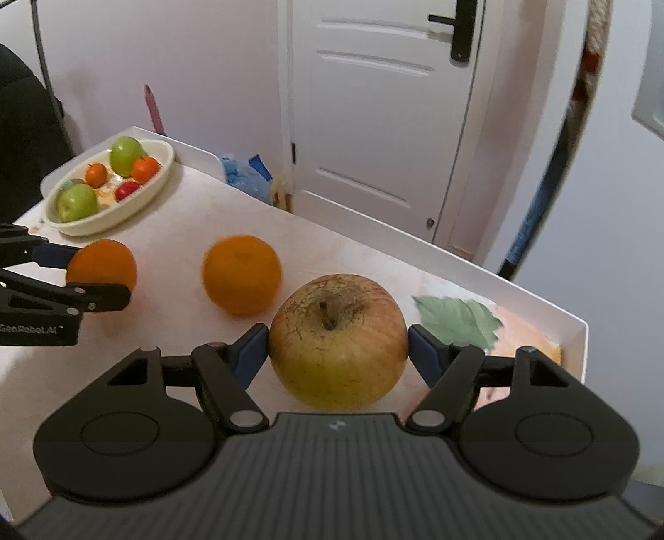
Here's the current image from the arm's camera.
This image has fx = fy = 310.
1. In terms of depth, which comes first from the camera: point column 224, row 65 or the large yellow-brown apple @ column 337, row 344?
the large yellow-brown apple @ column 337, row 344
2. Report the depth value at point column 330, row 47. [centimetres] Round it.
101 cm
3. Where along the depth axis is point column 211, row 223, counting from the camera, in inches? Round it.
11 in
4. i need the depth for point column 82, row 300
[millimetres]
130 mm
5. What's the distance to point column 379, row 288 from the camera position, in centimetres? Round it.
14 cm
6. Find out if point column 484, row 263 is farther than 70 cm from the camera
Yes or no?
no
